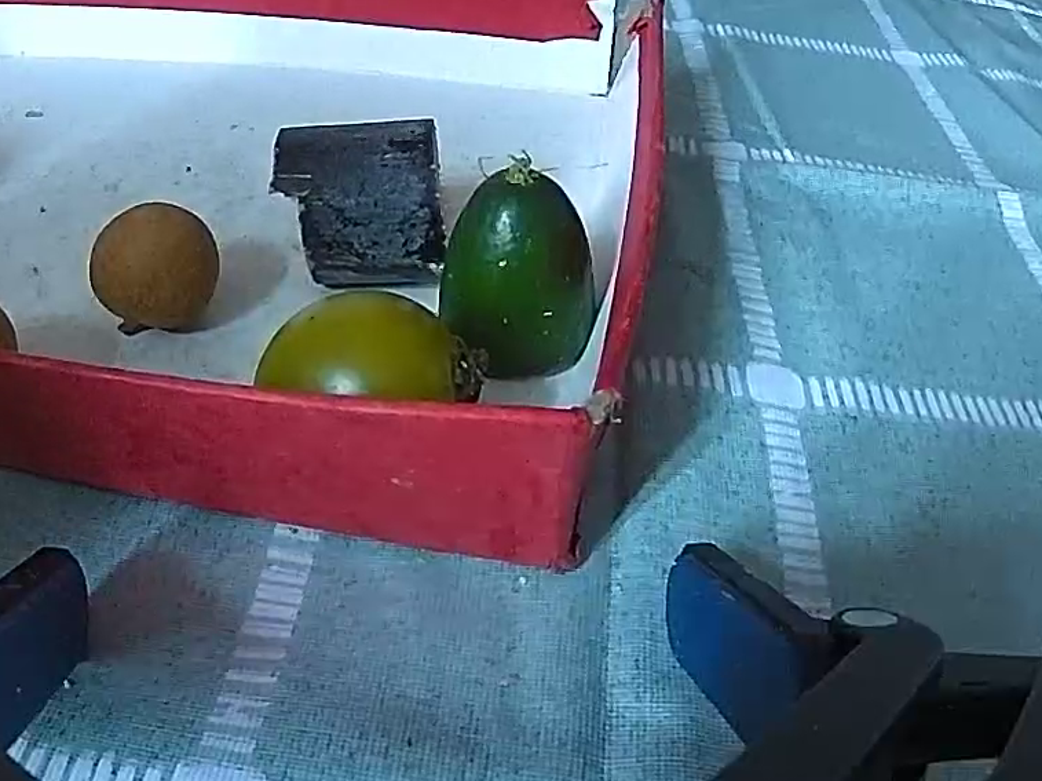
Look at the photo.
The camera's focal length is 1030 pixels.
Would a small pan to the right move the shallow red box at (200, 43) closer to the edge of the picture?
yes
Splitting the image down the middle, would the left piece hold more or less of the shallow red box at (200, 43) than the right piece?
more
